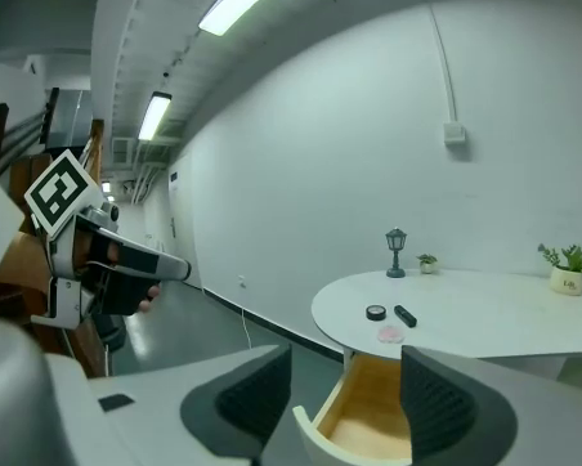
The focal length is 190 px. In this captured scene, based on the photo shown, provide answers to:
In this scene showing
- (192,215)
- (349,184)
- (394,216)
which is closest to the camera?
(394,216)

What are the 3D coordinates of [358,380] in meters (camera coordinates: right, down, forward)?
(0.167, 0.411, 0.430)

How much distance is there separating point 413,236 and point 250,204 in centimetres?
130.7

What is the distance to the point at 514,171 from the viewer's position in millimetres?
437

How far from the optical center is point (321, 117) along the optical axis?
3.615 feet

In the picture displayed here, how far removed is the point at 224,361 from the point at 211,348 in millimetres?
1870

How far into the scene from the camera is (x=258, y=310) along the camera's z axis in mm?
1825

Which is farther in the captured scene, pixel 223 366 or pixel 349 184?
pixel 349 184

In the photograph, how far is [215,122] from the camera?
2.118 metres

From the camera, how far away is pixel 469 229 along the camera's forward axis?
0.592 meters

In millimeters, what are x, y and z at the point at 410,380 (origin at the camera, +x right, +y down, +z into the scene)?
(51, 68, 63)

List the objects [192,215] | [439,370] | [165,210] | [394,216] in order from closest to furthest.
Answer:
[439,370], [394,216], [192,215], [165,210]

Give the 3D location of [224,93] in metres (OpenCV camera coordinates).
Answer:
(-0.794, -1.526, 1.980)

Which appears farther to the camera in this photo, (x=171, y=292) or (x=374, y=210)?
(x=171, y=292)

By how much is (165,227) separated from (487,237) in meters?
4.703

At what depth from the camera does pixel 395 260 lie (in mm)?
676

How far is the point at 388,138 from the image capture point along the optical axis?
826 millimetres

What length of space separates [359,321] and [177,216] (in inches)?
140.07

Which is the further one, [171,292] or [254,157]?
[171,292]

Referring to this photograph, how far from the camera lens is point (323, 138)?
3.612 feet

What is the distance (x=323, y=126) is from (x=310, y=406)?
5.332 feet

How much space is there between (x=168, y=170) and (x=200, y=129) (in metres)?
1.573

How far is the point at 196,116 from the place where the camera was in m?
2.595
